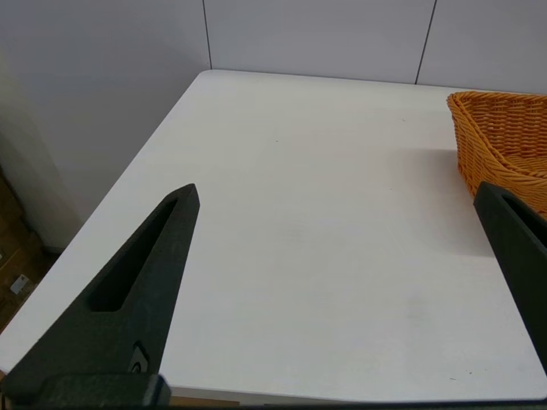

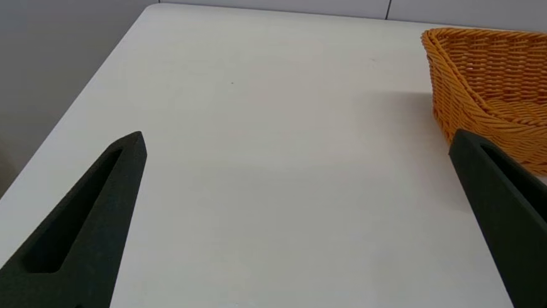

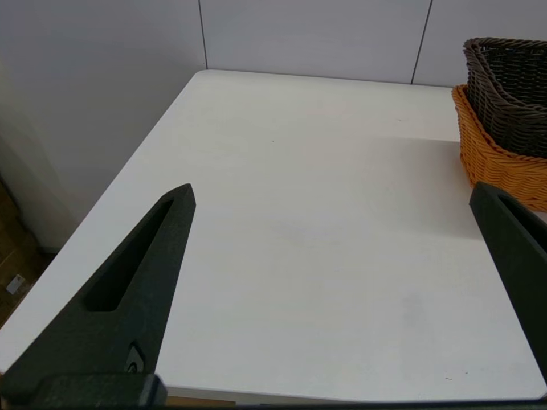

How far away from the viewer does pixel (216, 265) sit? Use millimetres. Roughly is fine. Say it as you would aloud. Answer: three hundred fifty-seven millimetres
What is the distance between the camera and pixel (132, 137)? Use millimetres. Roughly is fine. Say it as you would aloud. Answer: eight hundred fifty millimetres
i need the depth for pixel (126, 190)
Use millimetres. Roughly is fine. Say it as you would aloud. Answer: four hundred thirty-eight millimetres
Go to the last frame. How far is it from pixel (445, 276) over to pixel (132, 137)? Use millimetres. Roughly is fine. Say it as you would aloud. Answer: seven hundred thirty millimetres
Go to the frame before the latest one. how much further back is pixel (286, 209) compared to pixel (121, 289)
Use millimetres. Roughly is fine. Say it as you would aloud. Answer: seventy millimetres
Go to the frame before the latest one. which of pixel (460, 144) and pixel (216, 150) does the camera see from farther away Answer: pixel (216, 150)
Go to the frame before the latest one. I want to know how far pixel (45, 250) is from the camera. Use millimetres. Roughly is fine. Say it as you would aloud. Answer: eighty-one millimetres
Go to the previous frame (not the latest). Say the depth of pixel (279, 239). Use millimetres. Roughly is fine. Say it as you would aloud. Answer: three hundred forty-three millimetres
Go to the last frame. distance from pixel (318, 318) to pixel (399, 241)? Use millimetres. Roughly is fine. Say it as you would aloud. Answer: one hundred thirty-two millimetres
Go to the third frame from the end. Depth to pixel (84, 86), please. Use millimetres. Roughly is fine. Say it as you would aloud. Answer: seven hundred eighty-five millimetres
